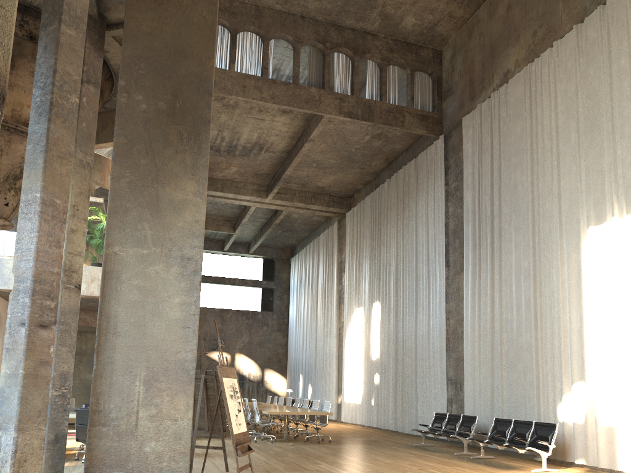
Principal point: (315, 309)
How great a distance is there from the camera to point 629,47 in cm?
958

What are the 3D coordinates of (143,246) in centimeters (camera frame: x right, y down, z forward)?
(-197, -73, 620)

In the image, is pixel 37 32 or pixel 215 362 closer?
pixel 37 32

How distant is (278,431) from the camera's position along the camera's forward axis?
1655cm

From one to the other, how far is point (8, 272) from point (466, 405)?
1127 cm

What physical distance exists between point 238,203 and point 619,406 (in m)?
16.7

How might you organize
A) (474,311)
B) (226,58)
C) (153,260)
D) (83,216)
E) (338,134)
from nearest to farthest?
(153,260) < (83,216) < (474,311) < (226,58) < (338,134)

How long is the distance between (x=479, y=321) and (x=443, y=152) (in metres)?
5.32

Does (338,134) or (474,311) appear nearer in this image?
(474,311)

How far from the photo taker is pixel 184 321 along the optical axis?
20.4 feet

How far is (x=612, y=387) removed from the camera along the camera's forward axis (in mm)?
9370

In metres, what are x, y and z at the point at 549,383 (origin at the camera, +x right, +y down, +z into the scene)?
(4.68, 1.48, 10.84)

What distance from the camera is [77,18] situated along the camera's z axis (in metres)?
5.67

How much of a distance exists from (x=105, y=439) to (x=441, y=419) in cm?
913

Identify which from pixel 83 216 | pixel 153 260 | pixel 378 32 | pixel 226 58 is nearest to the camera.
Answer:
pixel 153 260

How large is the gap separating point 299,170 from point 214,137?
371 cm

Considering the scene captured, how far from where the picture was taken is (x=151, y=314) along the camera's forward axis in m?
6.13

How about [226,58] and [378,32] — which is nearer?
[226,58]

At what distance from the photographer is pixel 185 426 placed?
6081 millimetres

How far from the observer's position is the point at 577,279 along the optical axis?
34.0 feet

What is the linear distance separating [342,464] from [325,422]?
402 centimetres

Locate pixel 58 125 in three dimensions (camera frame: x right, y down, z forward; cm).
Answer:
(-257, -185, 542)

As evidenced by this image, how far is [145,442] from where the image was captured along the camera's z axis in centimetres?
593
